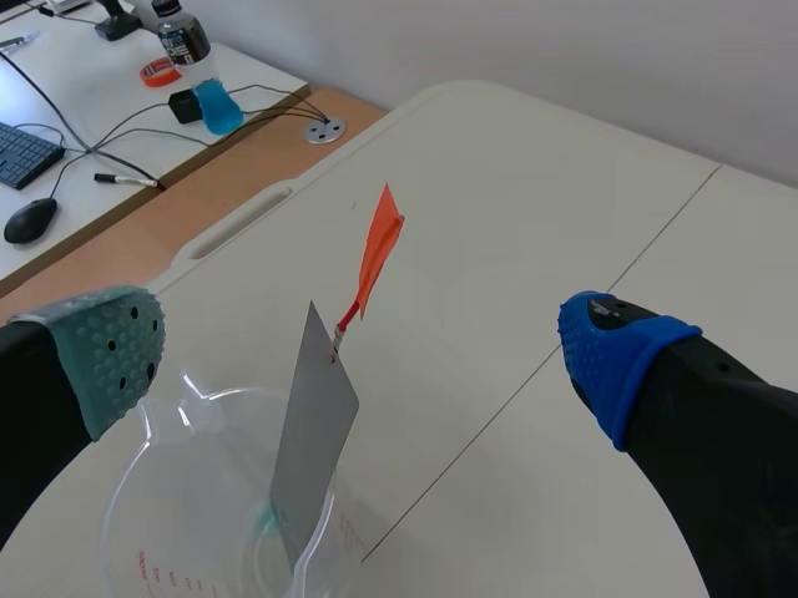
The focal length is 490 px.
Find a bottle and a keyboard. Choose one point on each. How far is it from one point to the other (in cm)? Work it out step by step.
Bottle: pixel (181, 34), depth ≈ 75.8 cm
Keyboard: pixel (29, 155), depth ≈ 93.2 cm
Gap across the image ≈ 40.2 cm
Depth gap = 93.2 - 75.8 = 17.4 cm
Total distance = √(gap across the image² + depth gap²) = √(40.2² + 17.4²) = 43.8 cm
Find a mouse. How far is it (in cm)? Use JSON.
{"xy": [29, 223], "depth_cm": 79.0}
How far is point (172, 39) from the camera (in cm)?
76.1
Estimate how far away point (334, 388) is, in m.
0.16
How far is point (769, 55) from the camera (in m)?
0.41
